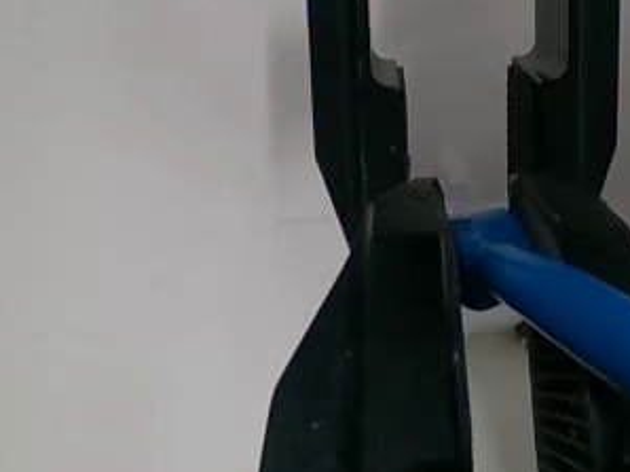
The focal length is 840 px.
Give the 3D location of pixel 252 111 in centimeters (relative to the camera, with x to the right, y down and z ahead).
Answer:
(-1.4, -2.8, 18.8)

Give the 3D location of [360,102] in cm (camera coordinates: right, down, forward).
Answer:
(0.7, -2.1, 13.2)

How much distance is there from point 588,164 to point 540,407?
6.6 centimetres

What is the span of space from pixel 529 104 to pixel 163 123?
0.087 meters

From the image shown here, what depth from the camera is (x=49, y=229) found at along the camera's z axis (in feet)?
0.601

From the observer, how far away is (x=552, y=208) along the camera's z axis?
0.268ft

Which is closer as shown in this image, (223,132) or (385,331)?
(385,331)

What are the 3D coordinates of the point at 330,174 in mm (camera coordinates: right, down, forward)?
(3, -10, 139)

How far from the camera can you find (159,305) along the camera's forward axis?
17.1 cm

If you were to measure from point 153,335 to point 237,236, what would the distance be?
2.5 centimetres

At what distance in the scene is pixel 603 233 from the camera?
0.076 metres

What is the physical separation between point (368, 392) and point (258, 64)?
13.9 cm

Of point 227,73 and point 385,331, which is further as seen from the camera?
point 227,73

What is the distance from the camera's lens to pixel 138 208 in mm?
182

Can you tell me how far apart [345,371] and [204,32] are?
0.486 feet

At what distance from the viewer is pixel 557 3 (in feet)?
0.432

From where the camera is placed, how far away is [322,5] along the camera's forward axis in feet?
0.409

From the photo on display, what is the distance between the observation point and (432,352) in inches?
2.60

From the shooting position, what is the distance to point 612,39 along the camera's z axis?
0.128 meters

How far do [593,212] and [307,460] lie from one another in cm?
3.8
